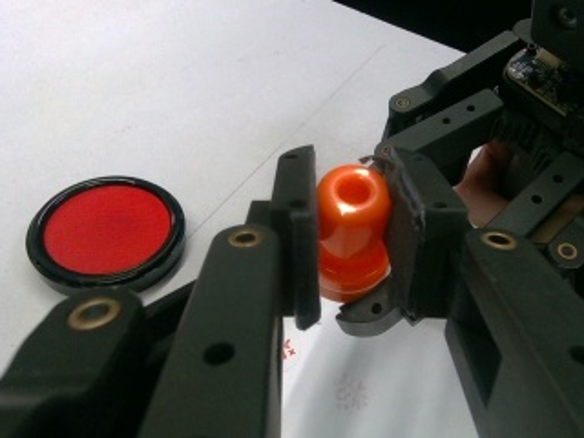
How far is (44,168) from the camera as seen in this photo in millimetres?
230

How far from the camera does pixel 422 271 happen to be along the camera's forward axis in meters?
0.080

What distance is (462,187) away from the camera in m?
0.178

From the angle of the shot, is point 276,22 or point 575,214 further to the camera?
point 276,22

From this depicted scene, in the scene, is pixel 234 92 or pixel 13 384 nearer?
pixel 13 384

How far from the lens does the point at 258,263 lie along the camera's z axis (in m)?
0.068

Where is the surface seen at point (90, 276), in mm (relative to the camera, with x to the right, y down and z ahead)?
(-87, 25, 177)

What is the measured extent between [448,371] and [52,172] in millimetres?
235

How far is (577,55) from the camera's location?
0.360 feet

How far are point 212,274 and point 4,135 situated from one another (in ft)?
0.792

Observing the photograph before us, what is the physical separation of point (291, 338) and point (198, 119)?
17.1 centimetres

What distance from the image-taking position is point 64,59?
0.304 m

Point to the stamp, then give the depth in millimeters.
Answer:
[351,227], 94 millimeters

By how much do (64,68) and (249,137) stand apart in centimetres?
14.6

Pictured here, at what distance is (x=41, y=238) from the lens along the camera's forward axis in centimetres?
18.6

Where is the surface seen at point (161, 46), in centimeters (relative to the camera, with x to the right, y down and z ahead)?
(-10.8, -14.4, 33.7)

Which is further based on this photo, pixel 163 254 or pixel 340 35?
pixel 340 35

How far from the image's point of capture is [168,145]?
0.259 meters
